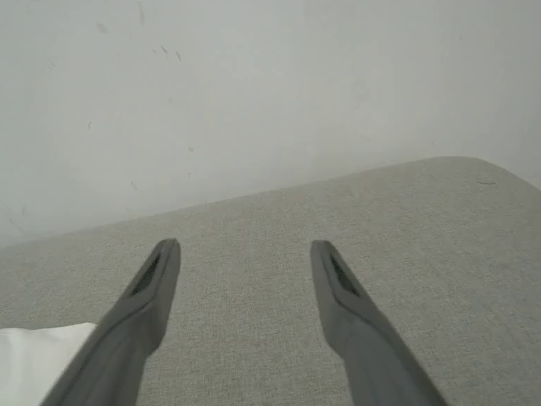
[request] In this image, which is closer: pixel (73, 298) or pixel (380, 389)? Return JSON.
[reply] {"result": "pixel (380, 389)"}
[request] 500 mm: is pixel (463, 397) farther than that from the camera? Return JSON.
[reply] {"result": false}
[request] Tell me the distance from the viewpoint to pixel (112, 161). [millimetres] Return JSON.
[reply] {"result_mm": 607}
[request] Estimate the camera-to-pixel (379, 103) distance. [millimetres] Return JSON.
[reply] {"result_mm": 608}
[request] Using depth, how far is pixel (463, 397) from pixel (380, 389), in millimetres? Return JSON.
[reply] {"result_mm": 214}
